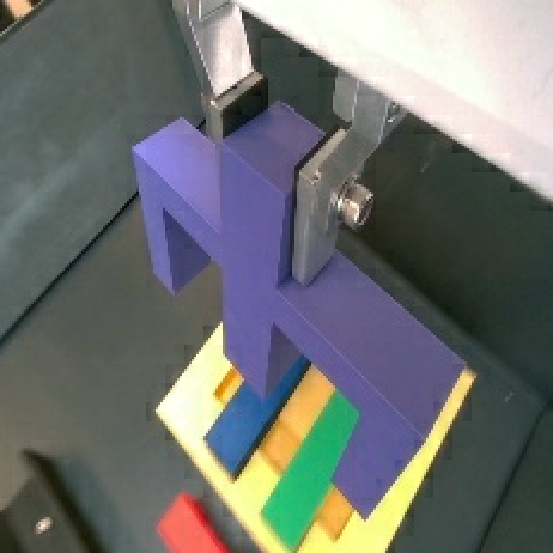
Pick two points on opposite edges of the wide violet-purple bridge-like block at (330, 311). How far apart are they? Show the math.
True size ≈ 14.6 cm
Opposite edges: (170, 124), (430, 428)
Apparent size = √((430 − 170)² + (428 − 124)²) = 400 px
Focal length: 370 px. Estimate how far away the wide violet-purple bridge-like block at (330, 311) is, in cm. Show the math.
Depth = focal length × true size ÷ apparent size = 370 × 14.6 ÷ 400 = 13.5 cm
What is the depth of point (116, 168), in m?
0.532
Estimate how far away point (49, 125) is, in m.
0.489
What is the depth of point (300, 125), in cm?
12.5
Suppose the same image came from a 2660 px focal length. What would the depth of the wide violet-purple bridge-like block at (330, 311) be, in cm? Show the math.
Depth = focal length × true size ÷ apparent size = 2660 × 14.6 ÷ 400 = 97.1 cm
